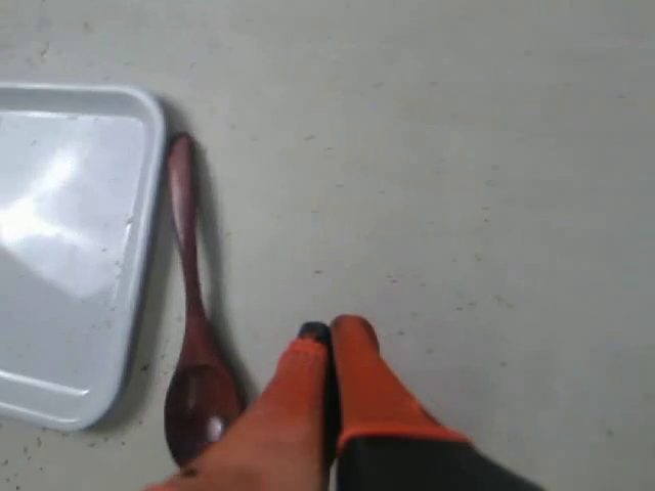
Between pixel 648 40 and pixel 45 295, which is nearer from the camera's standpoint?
pixel 648 40

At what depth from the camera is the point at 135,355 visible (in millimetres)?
279

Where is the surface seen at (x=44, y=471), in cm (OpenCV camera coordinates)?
(-15.7, 13.8, 28.3)

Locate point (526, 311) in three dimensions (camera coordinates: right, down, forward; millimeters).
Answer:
(93, 41, 234)

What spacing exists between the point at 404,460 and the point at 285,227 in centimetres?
21.0

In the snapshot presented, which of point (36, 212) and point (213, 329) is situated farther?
point (36, 212)

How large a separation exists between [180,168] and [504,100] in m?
0.17

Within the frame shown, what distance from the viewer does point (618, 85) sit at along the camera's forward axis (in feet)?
0.79

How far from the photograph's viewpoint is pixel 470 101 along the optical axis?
0.843 feet

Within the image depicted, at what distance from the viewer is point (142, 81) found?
308mm

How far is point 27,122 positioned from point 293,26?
18.0cm

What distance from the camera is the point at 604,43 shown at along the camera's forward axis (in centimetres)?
24.6

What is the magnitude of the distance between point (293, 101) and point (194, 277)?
0.362 ft

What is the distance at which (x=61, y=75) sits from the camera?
1.062 ft

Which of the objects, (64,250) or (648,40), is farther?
(64,250)

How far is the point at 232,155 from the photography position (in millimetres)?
285

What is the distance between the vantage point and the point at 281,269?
26.7 cm

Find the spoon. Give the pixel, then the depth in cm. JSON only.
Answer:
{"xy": [194, 349], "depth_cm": 25.5}
